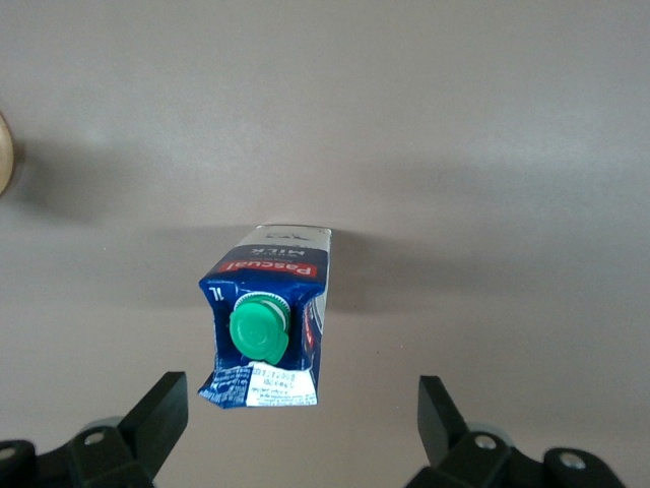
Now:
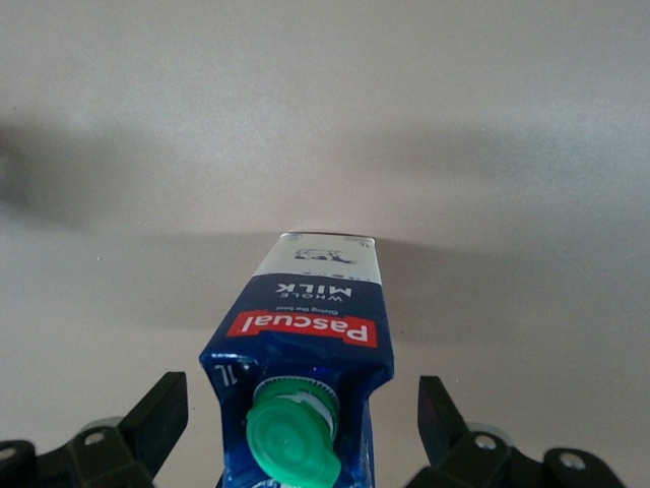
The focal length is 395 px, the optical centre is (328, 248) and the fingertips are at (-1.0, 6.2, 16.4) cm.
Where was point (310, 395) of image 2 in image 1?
[271, 303]
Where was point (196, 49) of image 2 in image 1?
[189, 81]
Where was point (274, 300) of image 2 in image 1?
[249, 256]
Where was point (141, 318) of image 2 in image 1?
[140, 299]
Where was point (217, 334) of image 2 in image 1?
[211, 271]
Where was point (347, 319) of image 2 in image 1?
[298, 264]
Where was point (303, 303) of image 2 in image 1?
[268, 257]
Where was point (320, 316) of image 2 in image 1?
[279, 262]
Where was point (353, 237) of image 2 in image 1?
[314, 227]
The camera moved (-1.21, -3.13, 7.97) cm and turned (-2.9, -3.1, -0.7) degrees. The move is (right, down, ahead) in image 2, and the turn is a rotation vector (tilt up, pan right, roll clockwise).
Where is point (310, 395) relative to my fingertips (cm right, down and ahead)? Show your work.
In image 1: (271, 303)
Lens distortion: small
With the camera's turn undone = (271, 303) rotated by (2.9, 3.1, 0.7) degrees = (292, 282)
Parallax in y = 282 - 395 = -113 px
Pixels from centre = 282 - 248 = 34 px
Depth = (focal length * move down - pixels from centre * move ahead) / parallax = (395 * (-3.13) - 34 * 7.97) / (-113) = (-1236.35 - 270.98) / (-113) = -1507.33 / (-113) = 13.3 cm
Right of the camera = (x - centre x) * depth / focal length = (310 - 328) * 13.3 / 395 = -0.6 cm
Down from the camera = (y - centre y) * depth / focal length = (395 - 248) * 13.3 / 395 = 4.9 cm
From the fingertips = (right, down, depth) - fingertips = (-0.6, 4.9, 13.3) - (-1.0, 6.2, 16.4) = (0.4, -1.3, -3.1) cm
Between the fingers? maybe
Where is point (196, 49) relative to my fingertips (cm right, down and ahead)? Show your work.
In image 1: (189, 81)
Lens distortion: small
With the camera's turn undone = (189, 81) rotated by (2.9, 3.1, 0.7) degrees = (212, 58)
Parallax in x = 212 - 196 = 16 px
Pixels from centre = 212 - 328 = -116 px
Depth = (focal length * move right - pixels from centre * move ahead) / parallax = (395 * (-1.21) - (-116) * 7.97) / 16 = (-477.95 - (-924.52)) / 16 = 446.57 / 16 = 27.9 cm
Right of the camera: about -9.4 cm
Down from the camera: about -14.2 cm
From the fingertips = (right, down, depth) - fingertips = (-9.4, -14.2, 27.9) - (-1.0, 6.2, 16.4) = (-8.4, -20.4, 11.5) cm
Between the fingers? no
